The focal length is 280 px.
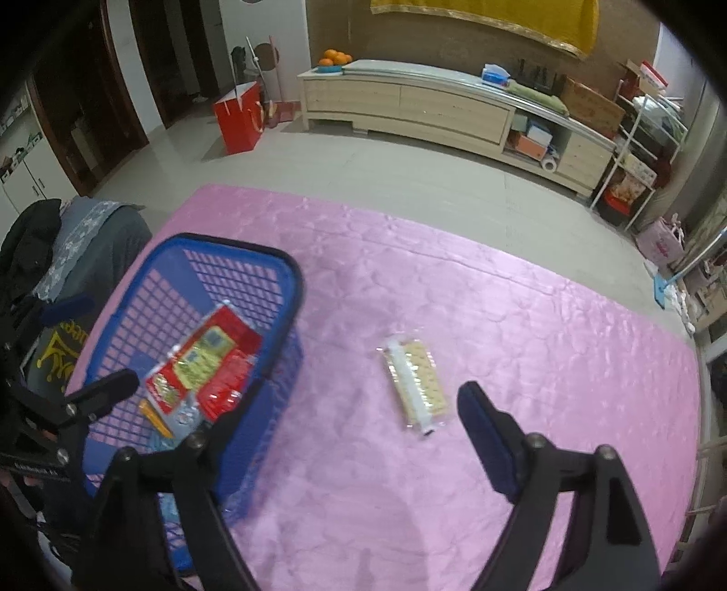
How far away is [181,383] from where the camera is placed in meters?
0.226

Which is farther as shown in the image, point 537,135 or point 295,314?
point 537,135

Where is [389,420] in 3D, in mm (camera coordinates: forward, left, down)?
(262, -24, 111)

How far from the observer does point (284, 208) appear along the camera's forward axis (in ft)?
1.352

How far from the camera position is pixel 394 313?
0.321 m

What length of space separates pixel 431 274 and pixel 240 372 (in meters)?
0.251

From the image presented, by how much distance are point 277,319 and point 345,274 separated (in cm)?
18.2

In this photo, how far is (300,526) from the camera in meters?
0.206

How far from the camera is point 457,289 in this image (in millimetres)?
336

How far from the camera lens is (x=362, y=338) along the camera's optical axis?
0.306m

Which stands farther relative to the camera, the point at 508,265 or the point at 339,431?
the point at 508,265

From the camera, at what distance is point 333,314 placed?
321 mm

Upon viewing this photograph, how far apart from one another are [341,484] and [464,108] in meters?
1.463

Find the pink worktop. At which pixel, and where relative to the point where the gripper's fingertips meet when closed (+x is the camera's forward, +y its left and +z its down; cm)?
(523, 318), offset (18.5, -20.1, -2.4)

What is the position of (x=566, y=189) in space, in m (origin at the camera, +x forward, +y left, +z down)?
(1.160, -1.144, -0.679)

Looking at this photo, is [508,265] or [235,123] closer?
[508,265]

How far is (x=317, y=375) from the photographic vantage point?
11.24 inches

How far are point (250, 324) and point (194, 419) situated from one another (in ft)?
0.430
